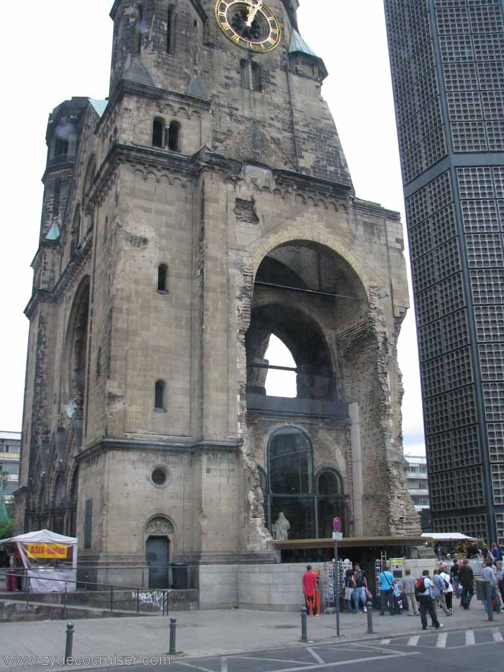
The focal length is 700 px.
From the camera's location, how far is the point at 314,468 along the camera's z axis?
31484mm

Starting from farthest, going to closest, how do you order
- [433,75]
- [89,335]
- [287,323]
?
[433,75] → [287,323] → [89,335]

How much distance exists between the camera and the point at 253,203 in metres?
30.8

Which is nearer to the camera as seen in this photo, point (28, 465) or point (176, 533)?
point (176, 533)

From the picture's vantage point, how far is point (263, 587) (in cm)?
2331

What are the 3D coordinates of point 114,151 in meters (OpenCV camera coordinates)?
(-5.64, -7.55, 28.73)

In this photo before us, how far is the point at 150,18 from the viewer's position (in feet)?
107

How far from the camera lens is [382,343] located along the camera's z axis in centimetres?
3192

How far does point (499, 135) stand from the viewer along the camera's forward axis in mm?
43344

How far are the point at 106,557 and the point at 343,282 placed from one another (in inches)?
659

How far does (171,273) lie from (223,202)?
3.84m

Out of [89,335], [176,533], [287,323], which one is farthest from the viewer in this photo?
[287,323]

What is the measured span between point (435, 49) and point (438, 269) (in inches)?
572

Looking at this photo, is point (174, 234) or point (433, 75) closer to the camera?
point (174, 234)

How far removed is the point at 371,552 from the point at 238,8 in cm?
2808

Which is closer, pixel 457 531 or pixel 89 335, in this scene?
pixel 89 335

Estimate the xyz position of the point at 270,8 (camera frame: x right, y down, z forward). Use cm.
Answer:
(101, -1772, 3788)

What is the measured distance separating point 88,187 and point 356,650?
27.9 m

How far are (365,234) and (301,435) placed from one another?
395 inches

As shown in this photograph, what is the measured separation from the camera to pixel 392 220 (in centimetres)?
3441

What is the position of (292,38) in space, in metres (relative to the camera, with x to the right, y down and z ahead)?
(2.20, -16.20, 38.16)

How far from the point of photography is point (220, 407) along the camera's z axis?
26594 millimetres

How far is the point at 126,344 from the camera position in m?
26.6
